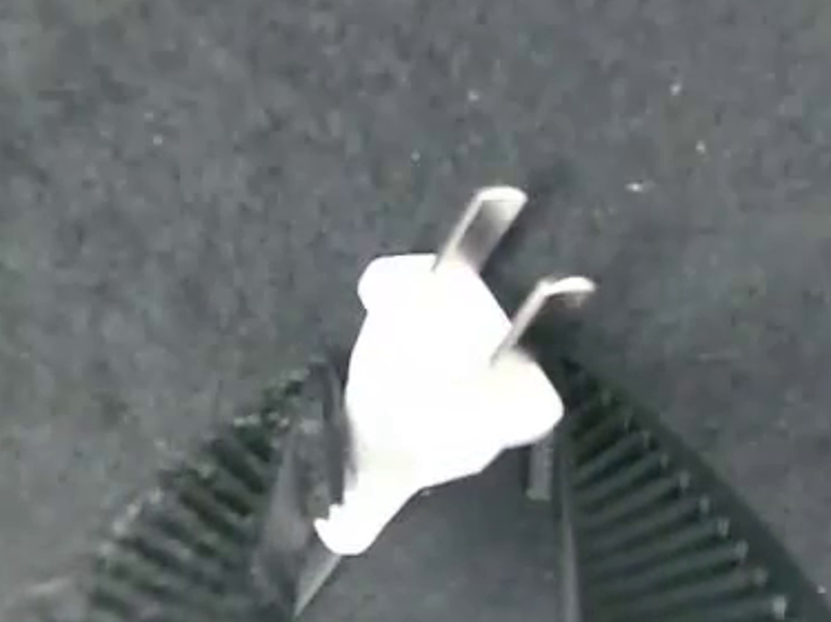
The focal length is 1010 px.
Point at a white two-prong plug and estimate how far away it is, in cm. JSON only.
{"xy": [414, 352], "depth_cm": 11.3}
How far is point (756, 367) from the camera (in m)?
0.124
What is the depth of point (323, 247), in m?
0.114
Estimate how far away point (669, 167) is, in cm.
11.2
